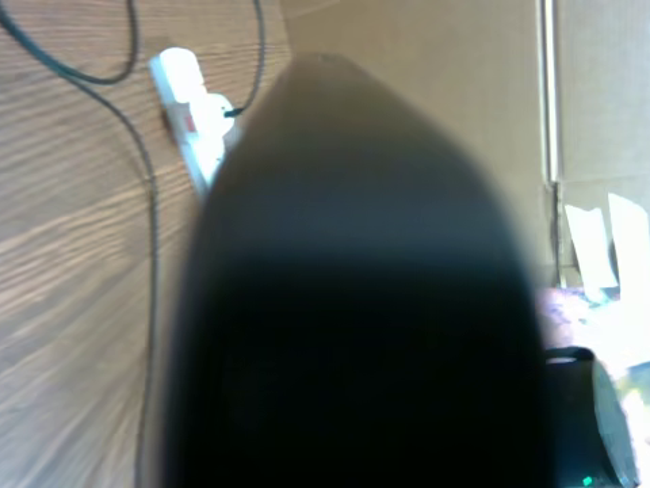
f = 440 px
So how much further back is the point at <542, 290> than the point at <618, 160>, then?
Answer: About 5.9 in.
Guess how far the point at <607, 212> is from the lens.
Answer: About 31.3 in.
How do the point at <153, 292> and the point at <8, 273> compare, which is closer to the camera?
Answer: The point at <8, 273>.
Where along the depth axis is the point at <132, 25>, counting from the camera?
Answer: About 18.7 in.
depth from camera for the point at <616, 267>
Answer: About 32.7 in.
If you stretched a string from the point at <542, 290> straight to the point at <616, 267>, how long would it be?
Answer: About 5.4 in.
The point at <607, 212> to the point at <8, 273>, how far?
Answer: About 35.0 in.
